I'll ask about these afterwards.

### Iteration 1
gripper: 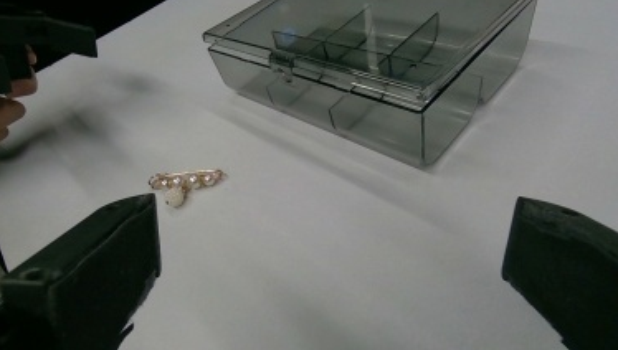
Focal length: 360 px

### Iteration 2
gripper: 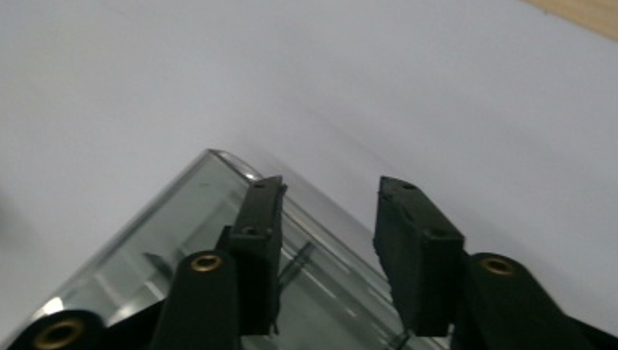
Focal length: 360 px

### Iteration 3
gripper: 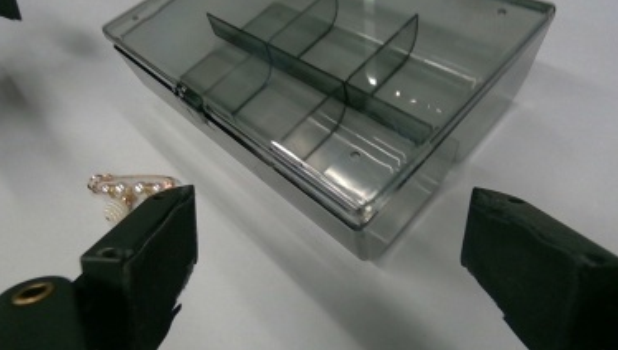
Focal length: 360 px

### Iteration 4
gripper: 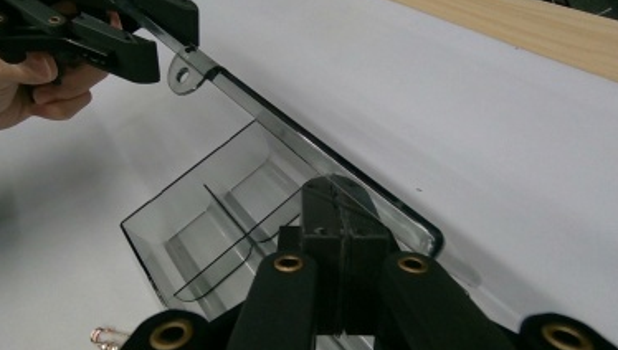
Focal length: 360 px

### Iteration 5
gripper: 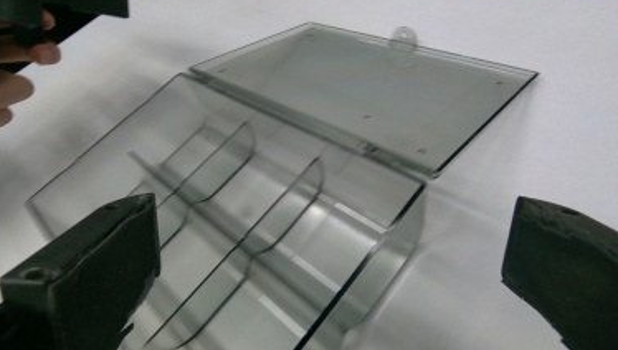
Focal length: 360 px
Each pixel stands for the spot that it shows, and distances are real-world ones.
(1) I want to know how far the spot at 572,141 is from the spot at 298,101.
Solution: Close to 16.4 cm.
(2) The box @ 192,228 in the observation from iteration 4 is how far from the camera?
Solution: I'd estimate 27.8 cm.
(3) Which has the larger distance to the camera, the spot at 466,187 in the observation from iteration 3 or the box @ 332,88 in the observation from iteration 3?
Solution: The box @ 332,88 in the observation from iteration 3, I'd say.
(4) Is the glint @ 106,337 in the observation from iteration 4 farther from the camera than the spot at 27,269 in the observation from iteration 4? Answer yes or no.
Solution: no
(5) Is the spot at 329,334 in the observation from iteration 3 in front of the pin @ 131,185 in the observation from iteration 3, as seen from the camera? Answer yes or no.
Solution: yes
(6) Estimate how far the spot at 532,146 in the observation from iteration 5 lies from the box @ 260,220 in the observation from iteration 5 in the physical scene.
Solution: 15.0 cm
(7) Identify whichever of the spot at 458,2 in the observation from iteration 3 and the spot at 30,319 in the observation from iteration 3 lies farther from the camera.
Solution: Looks like the spot at 458,2 in the observation from iteration 3.
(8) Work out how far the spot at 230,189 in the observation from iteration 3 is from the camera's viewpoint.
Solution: Around 18.8 cm.
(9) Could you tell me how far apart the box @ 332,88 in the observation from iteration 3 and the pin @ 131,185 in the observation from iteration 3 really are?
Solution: Straight line: 12.5 cm.
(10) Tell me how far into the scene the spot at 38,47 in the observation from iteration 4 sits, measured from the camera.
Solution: It's about 16.6 cm away.
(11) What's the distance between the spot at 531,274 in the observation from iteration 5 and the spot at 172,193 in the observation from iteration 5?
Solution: Estimated: 20.8 cm.
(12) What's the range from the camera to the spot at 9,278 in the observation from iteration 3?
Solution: Around 18.5 cm.
